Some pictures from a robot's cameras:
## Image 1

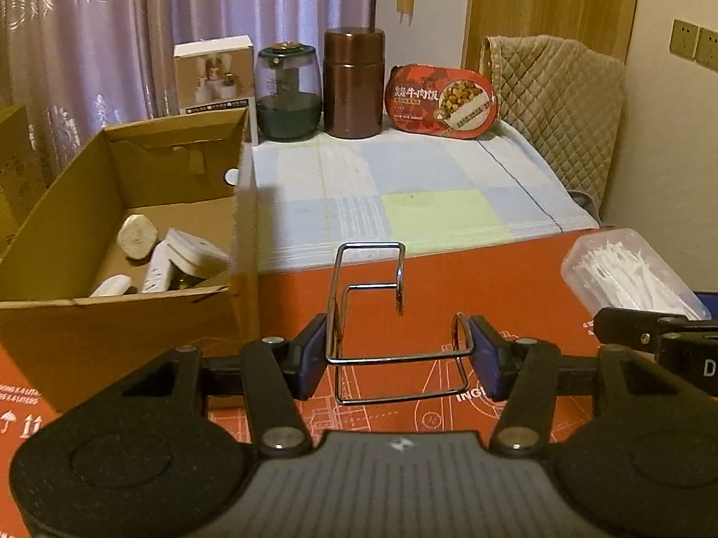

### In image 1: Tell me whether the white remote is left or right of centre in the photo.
Left.

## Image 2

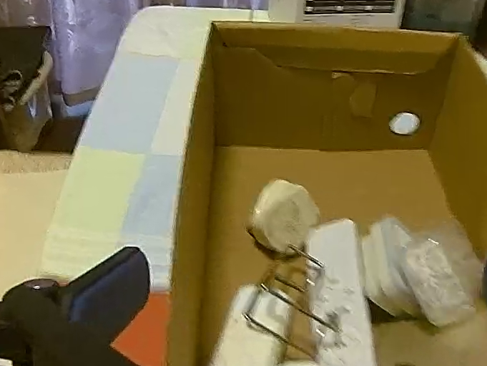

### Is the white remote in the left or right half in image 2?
Right.

